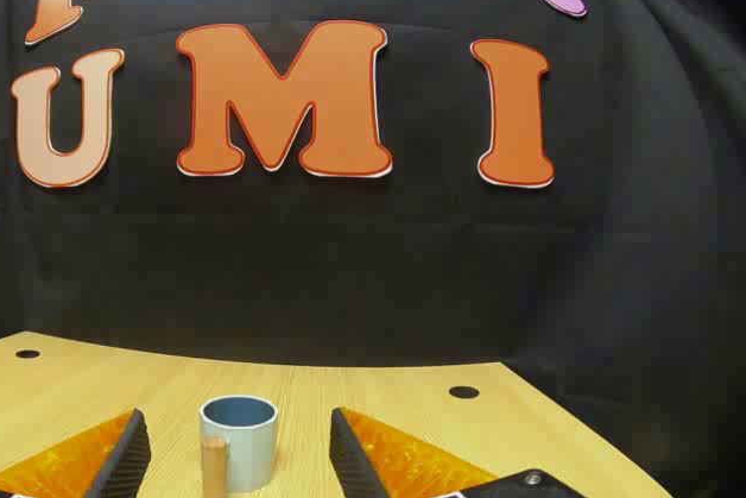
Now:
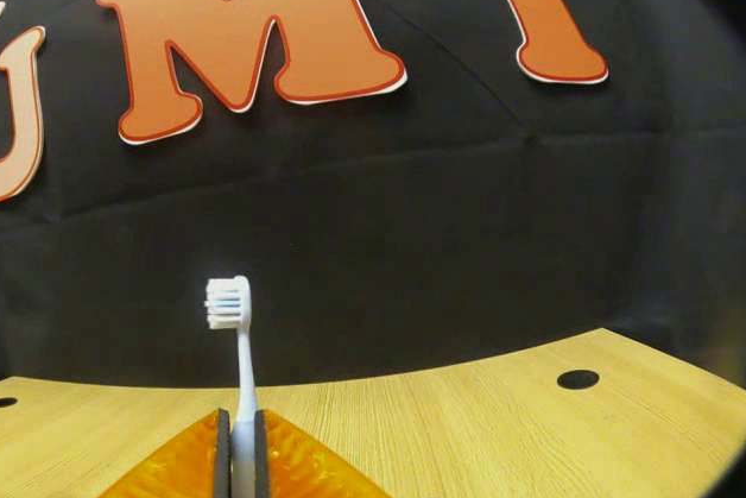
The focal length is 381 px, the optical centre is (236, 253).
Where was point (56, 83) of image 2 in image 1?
[128, 105]
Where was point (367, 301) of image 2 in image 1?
[325, 312]
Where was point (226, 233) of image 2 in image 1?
[238, 248]
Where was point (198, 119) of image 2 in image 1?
[239, 168]
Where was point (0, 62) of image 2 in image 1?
[75, 69]
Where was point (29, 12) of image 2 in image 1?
[107, 28]
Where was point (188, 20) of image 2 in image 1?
[247, 88]
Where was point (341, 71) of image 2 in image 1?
[347, 156]
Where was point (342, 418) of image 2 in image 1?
[298, 392]
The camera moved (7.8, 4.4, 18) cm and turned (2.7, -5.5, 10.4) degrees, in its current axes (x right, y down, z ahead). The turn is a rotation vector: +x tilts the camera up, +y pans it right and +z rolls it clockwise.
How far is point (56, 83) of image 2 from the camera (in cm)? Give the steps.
Match in image 1: (128, 105)
Lens distortion: too large to triangulate
Depth by eye ≈ 44.8 cm
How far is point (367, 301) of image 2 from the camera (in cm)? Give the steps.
Match in image 1: (325, 312)
Lens distortion: too large to triangulate
Depth by eye ≈ 40.9 cm
